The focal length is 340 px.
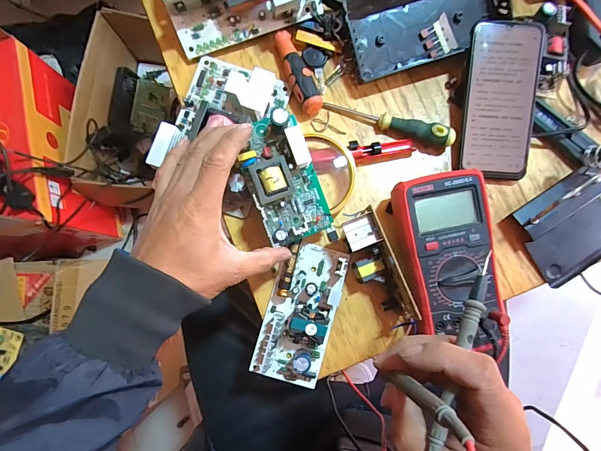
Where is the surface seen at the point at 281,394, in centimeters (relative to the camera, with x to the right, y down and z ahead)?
(-2.3, 22.0, 43.5)

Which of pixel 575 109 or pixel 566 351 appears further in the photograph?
pixel 566 351

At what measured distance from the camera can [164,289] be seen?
0.262 m

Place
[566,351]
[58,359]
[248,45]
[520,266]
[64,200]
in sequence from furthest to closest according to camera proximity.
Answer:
[566,351] → [64,200] → [248,45] → [520,266] → [58,359]

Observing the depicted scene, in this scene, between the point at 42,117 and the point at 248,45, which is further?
the point at 42,117

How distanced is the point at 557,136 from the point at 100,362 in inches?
19.57

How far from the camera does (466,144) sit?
0.375 metres

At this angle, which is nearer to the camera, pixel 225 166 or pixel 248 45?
pixel 225 166

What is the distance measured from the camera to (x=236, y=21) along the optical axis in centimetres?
39.8

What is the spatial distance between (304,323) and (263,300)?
2.53 inches

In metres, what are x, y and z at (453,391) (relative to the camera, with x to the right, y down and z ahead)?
(0.095, 0.102, 0.197)

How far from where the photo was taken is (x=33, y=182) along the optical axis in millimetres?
702

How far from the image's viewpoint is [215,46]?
0.408m

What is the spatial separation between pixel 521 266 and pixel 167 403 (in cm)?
92.6

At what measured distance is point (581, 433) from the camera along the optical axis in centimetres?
84.9

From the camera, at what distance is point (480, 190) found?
1.079ft

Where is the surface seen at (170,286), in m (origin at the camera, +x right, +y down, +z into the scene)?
(-0.097, 0.047, 0.264)

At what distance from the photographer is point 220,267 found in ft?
0.933

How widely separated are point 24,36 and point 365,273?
1210 millimetres

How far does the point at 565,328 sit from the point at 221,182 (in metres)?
1.018

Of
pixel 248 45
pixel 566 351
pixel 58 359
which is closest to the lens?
pixel 58 359

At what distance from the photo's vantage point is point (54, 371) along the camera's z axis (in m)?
0.230

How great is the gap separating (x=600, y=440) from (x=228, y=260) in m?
1.168
